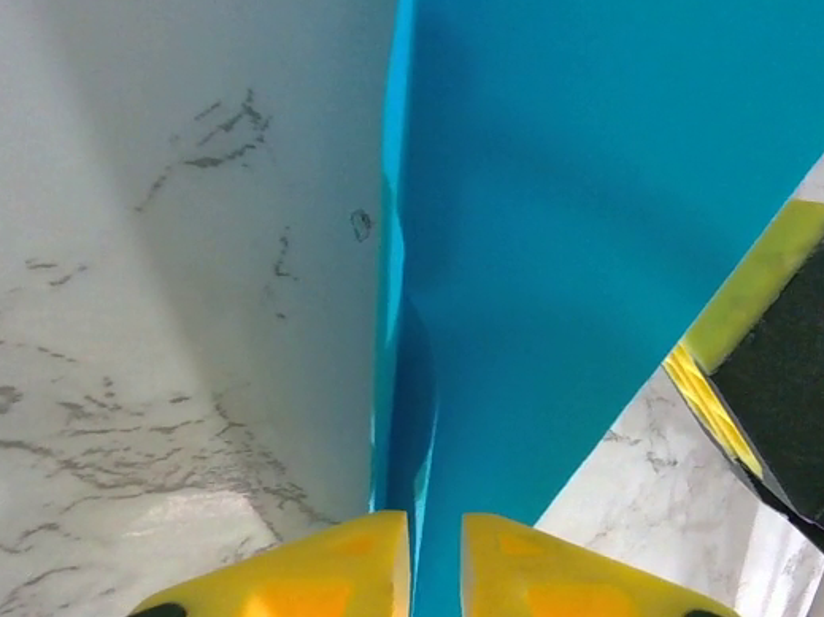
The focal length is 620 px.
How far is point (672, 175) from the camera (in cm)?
10.2
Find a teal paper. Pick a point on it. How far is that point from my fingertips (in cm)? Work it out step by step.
Where the fingertips would meet: at (436, 544), depth ≈ 9.5 cm
Teal paper: at (599, 132), depth ≈ 10.0 cm
Forward = object depth - fingertip depth = 10.0 - 9.5 = 0.5 cm
Right of the fingertips ≈ 2.6 cm
Down from the fingertips ≈ -6.5 cm
Straight-line distance = sqrt(forward^2 + right^2 + down^2) = sqrt(0.5^2 + 2.6^2 + (-6.5)^2) = 7.0 cm
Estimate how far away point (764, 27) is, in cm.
9.3
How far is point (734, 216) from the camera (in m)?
0.105
